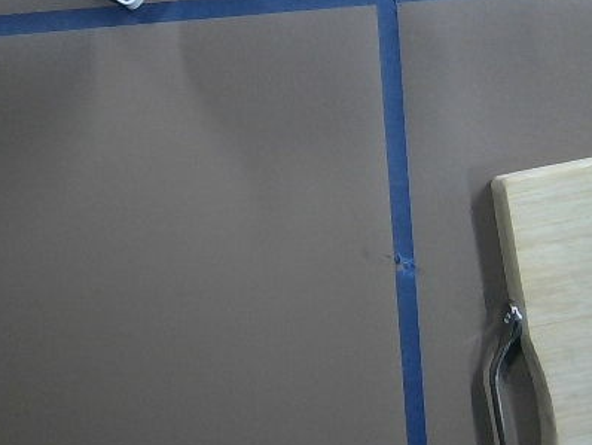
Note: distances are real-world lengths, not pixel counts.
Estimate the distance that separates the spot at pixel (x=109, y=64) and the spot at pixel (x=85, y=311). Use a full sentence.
Measured point to point, the spot at pixel (x=109, y=64) and the spot at pixel (x=85, y=311) are 12.0cm apart.

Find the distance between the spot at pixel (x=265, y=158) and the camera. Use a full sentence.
The spot at pixel (x=265, y=158) is at a depth of 33.4cm.

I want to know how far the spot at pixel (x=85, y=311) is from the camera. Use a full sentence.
The spot at pixel (x=85, y=311) lies at roughly 33.3cm from the camera.

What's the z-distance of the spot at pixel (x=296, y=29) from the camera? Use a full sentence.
From where the picture was taken, the spot at pixel (x=296, y=29) is about 32.9cm away.

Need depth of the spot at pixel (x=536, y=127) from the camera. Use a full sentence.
From the viewpoint of this photo, the spot at pixel (x=536, y=127) is 34.4cm away.

